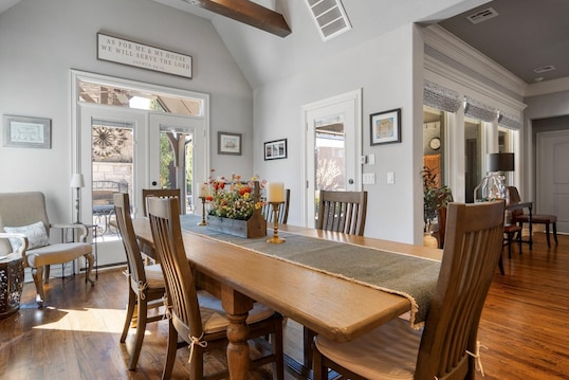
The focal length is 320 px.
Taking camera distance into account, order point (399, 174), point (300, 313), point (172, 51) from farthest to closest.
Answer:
1. point (172, 51)
2. point (399, 174)
3. point (300, 313)

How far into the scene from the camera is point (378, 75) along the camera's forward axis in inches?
137

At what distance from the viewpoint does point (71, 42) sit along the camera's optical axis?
11.8 ft

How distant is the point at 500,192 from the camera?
4247 millimetres

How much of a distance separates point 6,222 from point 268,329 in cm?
302

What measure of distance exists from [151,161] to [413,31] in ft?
11.1

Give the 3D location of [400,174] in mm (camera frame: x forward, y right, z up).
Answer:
(3316, 1157, 163)

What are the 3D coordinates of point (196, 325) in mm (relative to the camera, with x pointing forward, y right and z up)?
(1321, -363, -551)

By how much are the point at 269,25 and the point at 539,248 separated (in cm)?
512

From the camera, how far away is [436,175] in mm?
4685

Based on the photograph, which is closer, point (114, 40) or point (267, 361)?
point (267, 361)

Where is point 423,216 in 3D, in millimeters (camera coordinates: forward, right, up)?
(3370, 1404, -265)

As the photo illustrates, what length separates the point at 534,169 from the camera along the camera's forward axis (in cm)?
664

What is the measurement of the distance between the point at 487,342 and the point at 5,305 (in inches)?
138

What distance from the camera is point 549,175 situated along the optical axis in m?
6.55

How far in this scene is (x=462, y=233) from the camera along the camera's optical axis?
0.90 meters

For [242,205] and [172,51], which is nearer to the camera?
[242,205]

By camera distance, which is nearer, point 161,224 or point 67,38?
point 161,224

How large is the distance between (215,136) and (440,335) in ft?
14.2

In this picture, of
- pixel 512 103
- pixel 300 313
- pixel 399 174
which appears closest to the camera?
pixel 300 313

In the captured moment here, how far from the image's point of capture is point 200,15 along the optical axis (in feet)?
14.9

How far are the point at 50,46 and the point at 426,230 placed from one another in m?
4.79

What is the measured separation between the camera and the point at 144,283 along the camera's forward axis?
5.90ft
